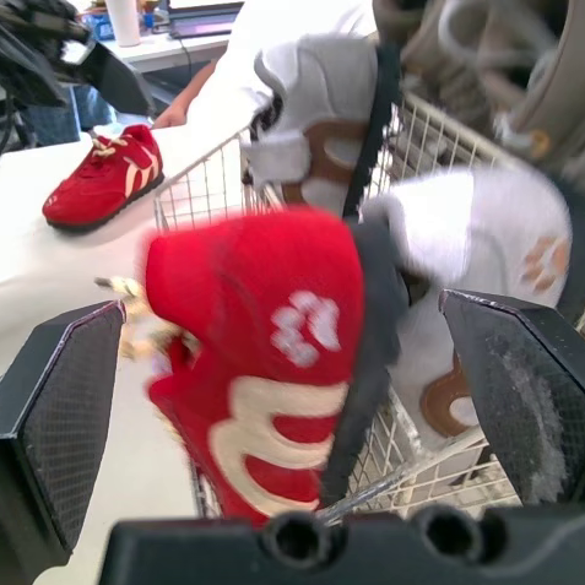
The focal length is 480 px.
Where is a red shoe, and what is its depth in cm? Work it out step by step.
Location: (120, 171)
Edges: (47, 218), (155, 142)
Apparent size = √((155 − 47)² + (218 − 142)²) = 132 px
Real size ≈ 15.2 cm
Distance = focal length × real size ÷ apparent size = 480 × 15.2 ÷ 132 = 55.3 cm
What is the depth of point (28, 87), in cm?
26.3
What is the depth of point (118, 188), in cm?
51.8
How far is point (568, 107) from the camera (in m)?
0.136
